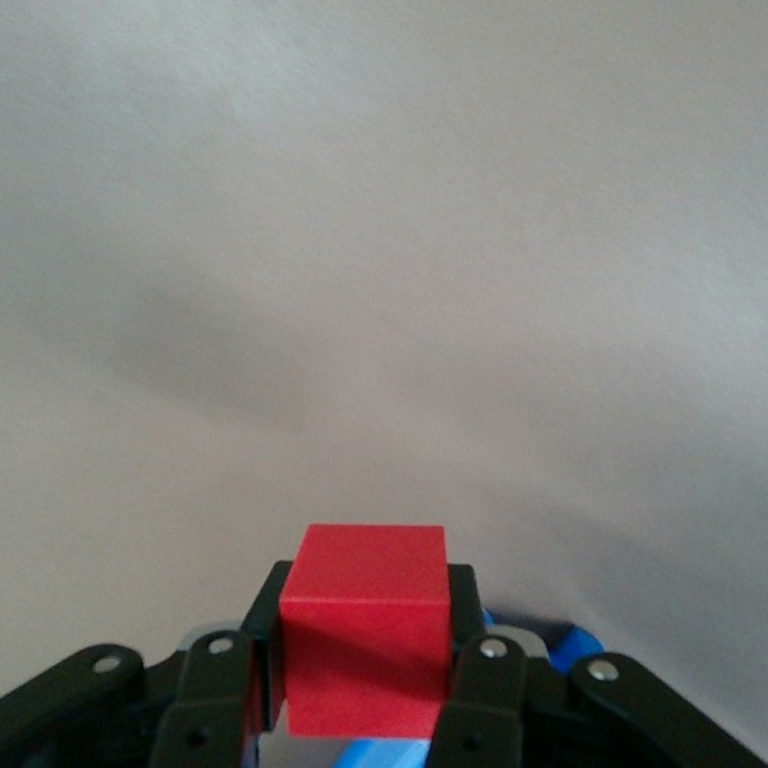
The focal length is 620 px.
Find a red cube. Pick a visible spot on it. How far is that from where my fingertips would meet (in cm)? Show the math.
Where the fingertips would meet: pixel (372, 625), depth ≈ 16.4 cm
Red cube: pixel (365, 596), depth ≈ 12.3 cm
Ahead = object depth − fingertip depth = 12.3 − 16.4 = -4.1 cm
Right of the fingertips ≈ 0.1 cm
Down from the fingertips ≈ -2.1 cm
Straight-line distance = √(ahead² + right² + down²) = √((-4.1)² + 0.1² + (-2.1)²) = 4.6 cm
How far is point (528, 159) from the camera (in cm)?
26.3
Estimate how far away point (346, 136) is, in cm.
26.7
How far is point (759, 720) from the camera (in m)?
0.317
